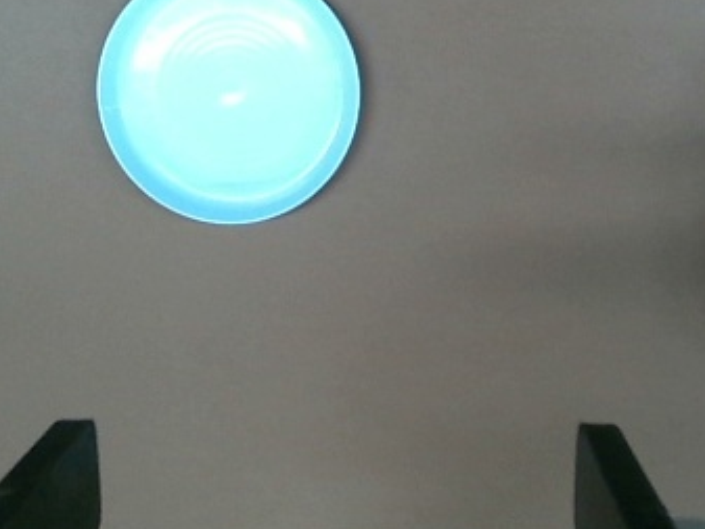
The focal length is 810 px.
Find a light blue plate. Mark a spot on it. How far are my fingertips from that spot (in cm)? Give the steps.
Where the fingertips would meet: at (336, 470), depth ≈ 16.4 cm
Light blue plate: at (229, 90), depth ≈ 57.7 cm
Ahead = object depth − fingertip depth = 57.7 − 16.4 = 41.3 cm
Right of the fingertips ≈ -10.2 cm
Down from the fingertips ≈ -11.4 cm
Distance = √(ahead² + right² + down²) = √(41.3² + (-10.2)² + (-11.4)²) = 44.0 cm
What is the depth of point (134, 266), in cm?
60.2
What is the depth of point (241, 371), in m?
0.608
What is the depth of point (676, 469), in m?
0.608
